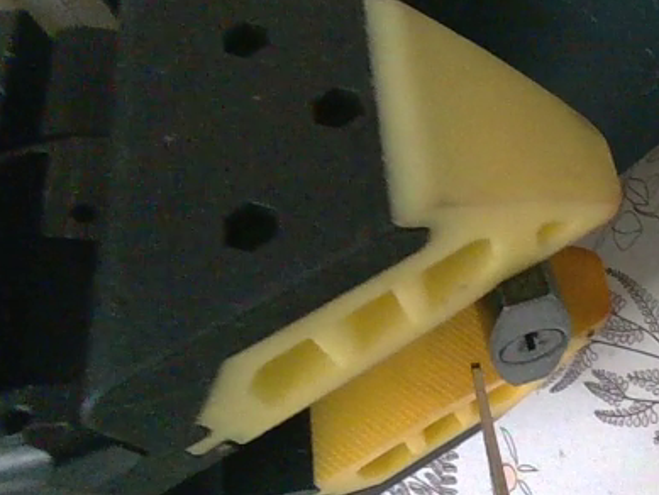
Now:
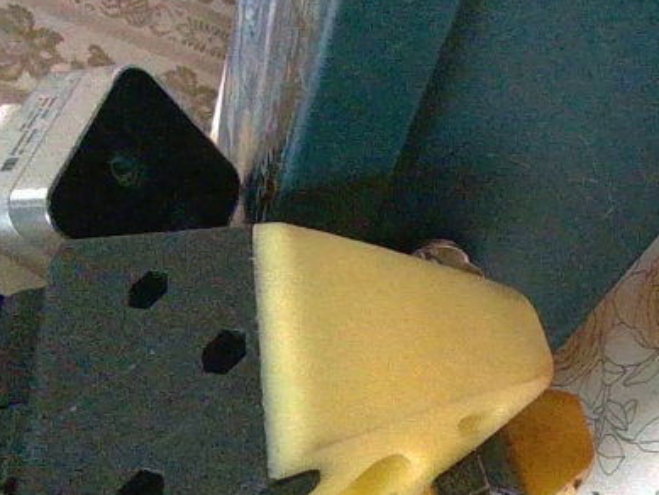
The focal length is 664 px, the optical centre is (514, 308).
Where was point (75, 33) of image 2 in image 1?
out of view
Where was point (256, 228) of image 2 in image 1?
moved
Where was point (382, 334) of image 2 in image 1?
moved
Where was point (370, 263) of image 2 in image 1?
moved
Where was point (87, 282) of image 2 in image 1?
moved
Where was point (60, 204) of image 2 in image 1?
moved
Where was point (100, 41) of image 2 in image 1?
out of view
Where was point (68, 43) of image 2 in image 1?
out of view
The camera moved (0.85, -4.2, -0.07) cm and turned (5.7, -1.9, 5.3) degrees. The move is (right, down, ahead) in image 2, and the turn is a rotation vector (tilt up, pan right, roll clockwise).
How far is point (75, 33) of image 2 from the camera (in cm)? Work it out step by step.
In image 1: out of view, so can't triangulate
Depth by eye: about 60.4 cm
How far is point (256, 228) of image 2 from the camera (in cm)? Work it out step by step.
In image 1: it moved, so can't triangulate
Depth by eye: about 8.6 cm
